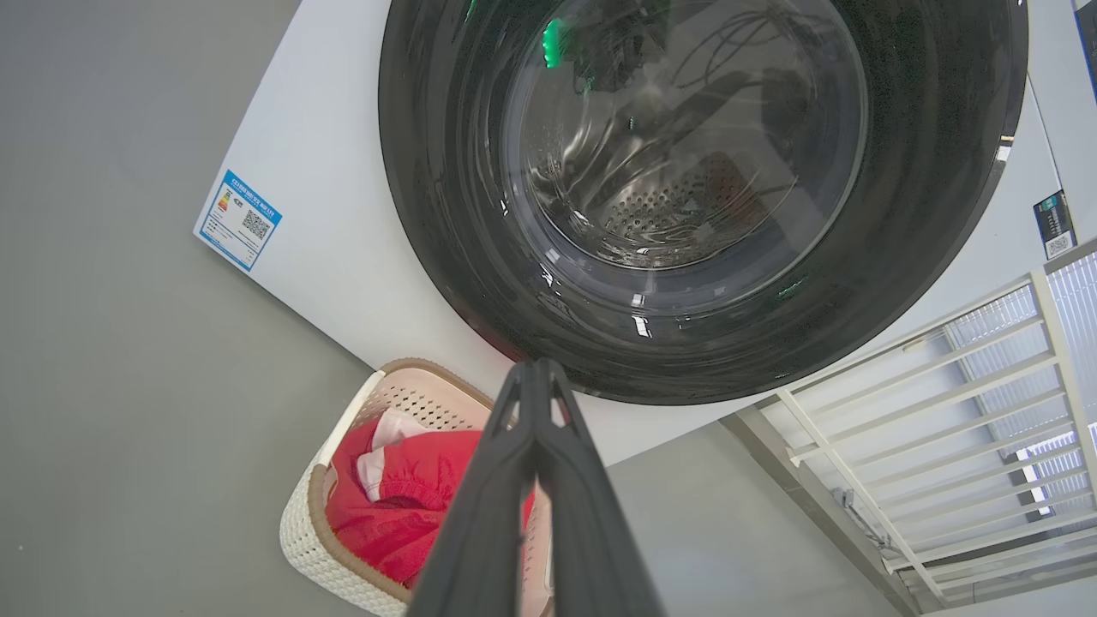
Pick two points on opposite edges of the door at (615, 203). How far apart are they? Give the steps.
Actual span ~ 46.3 cm
Edge pixels: (393, 203), (989, 203)
Apparent span = 989 - 393 = 596 px
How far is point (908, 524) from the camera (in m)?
1.538
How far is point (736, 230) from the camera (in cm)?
38.2
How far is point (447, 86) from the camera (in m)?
0.315
